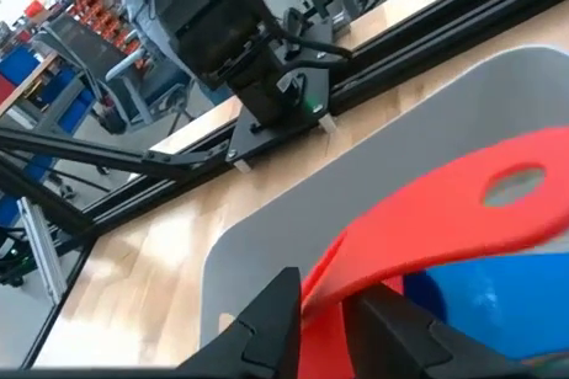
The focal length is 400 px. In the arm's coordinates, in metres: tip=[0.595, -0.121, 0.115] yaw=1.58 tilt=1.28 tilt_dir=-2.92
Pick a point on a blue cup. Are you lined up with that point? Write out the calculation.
Blue cup: pixel (559, 301)
Spot straight below the gripper: (324, 287)
Error right in the picture ≈ 0.053 m
Error up in the picture ≈ 0.004 m
Picture right, in the arm's axes = (cos(yaw), sin(yaw)) = (cos(1.58), sin(1.58)) = (-0.009, 1.000)
Picture up, in the arm's axes = (-sin(yaw), cos(yaw)) = (-1.000, -0.009)
Move = error right * picture right + error up * picture up = 0.053 * (-0.009, 1.000) + 0.004 * (-1.000, -0.009) = (-0.004, 0.053) m
Target = tip + move = (0.595, -0.121) + (-0.004, 0.053) = (0.591, -0.068) m
Distance to move = sqrt((-0.004)^2 + 0.053^2) = 0.053 m
Lined up (within 0.02 m)? 0.053 >= 0.02, so no
